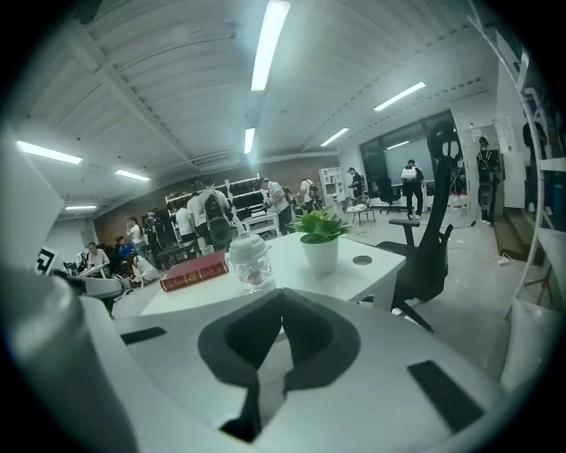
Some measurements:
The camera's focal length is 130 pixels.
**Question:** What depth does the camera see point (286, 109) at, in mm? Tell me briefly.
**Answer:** Seen from the camera, point (286, 109) lies at a depth of 2288 mm.

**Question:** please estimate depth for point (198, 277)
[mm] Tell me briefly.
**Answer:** In this image, the depth of point (198, 277) is roughly 422 mm.

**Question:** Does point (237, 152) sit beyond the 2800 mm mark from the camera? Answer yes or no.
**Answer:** Yes.

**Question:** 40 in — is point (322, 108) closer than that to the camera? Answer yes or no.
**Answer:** No.

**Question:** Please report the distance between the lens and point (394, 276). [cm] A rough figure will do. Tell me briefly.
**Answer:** From the lens, point (394, 276) is about 28 cm away.

